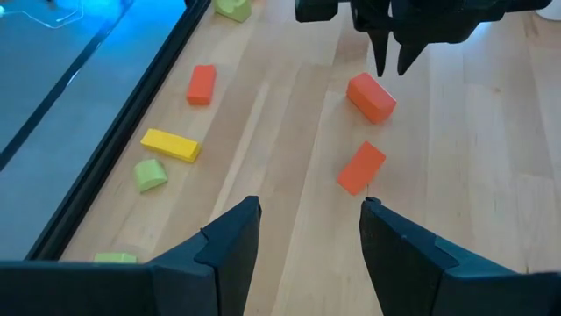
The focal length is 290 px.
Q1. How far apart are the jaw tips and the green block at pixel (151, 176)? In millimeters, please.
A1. 280 mm.

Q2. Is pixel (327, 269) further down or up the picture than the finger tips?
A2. Down.

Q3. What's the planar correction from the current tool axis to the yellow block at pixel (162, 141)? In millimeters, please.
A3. 164 mm left; 44 mm down.

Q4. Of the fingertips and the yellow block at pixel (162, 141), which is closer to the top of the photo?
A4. The yellow block at pixel (162, 141).

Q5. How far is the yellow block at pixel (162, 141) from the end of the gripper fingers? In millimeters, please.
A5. 301 mm.

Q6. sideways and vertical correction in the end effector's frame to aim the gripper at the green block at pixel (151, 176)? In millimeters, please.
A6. 167 mm left; 76 mm down.

